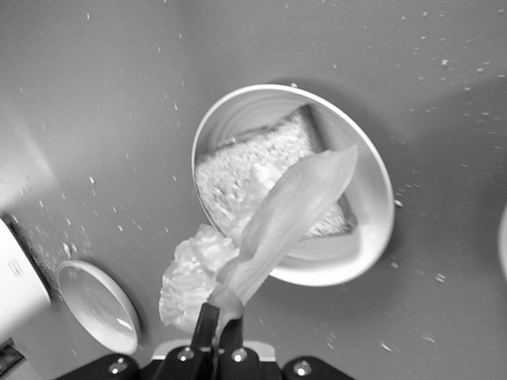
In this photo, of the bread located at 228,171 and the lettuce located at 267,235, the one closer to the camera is the lettuce.
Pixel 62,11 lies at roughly 0.42 meters from the camera.
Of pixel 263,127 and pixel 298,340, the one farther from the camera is pixel 298,340.
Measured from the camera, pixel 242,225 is 0.17 meters away.
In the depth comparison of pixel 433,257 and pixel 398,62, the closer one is pixel 398,62.
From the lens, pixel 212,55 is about 0.35 meters away.
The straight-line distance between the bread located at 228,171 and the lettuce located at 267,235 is 0.20 meters.
